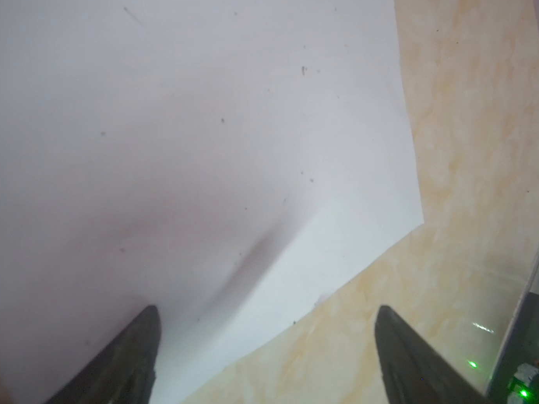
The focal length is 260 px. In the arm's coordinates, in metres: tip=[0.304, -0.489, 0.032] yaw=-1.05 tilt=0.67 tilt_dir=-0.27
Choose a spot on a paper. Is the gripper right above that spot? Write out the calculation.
Paper: pixel (156, 139)
Spot straight below the gripper: (240, 297)
Gap right in the picture ~ -0.033 m
Gap up in the picture ~ 0.061 m
Picture right, in the arm's axes = (cos(yaw), sin(yaw)) = (cos(-1.05), sin(-1.05)) = (0.498, -0.867)
Picture up, in the arm's axes = (-sin(yaw), cos(yaw)) = (0.867, 0.498)
Move = gap right * picture right + gap up * picture up = -0.033 * (0.498, -0.867) + 0.061 * (0.867, 0.498) = (0.036, 0.059) m
New position = tip + move = (0.304, -0.489) + (0.036, 0.059) = (0.340, -0.430) m
Length of the move = sqrt(0.036**2 + 0.059**2) = 0.069 m
Lined up (within 0.02 m)? 0.069 >= 0.02, so no
